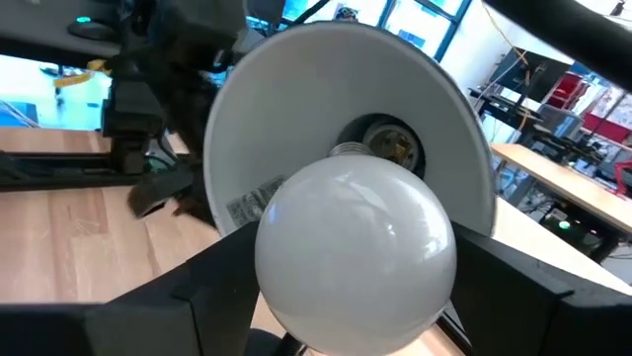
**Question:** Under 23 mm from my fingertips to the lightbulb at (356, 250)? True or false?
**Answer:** False

